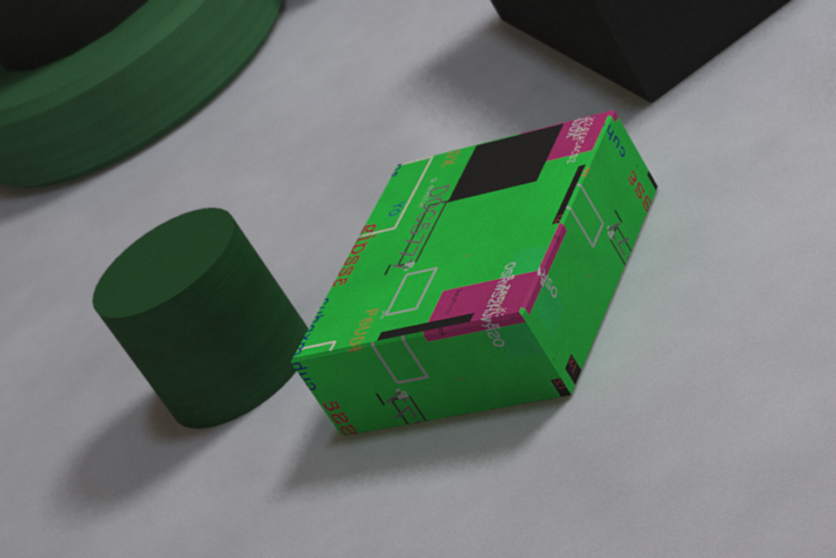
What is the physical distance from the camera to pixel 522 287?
601 mm

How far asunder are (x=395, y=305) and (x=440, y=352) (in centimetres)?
2.2

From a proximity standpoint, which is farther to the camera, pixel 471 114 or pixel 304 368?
pixel 471 114

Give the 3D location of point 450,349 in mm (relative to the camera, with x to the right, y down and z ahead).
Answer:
(8, 18, 609)

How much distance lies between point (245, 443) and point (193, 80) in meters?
0.225

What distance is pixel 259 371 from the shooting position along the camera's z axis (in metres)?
0.677

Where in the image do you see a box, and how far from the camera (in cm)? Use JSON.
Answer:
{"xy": [479, 277], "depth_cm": 61.6}

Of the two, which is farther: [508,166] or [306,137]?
[306,137]

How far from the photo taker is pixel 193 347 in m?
0.669

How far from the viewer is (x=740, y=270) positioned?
2.007 ft

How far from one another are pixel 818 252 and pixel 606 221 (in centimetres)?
6.1

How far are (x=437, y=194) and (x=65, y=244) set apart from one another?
8.43 inches

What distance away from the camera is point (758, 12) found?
0.705m

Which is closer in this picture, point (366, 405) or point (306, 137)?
point (366, 405)

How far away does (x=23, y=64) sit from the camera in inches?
34.69

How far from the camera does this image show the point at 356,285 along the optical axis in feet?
2.116

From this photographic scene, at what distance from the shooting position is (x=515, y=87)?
755 mm

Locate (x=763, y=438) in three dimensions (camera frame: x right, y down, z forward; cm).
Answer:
(7.9, 3.6, 55.3)
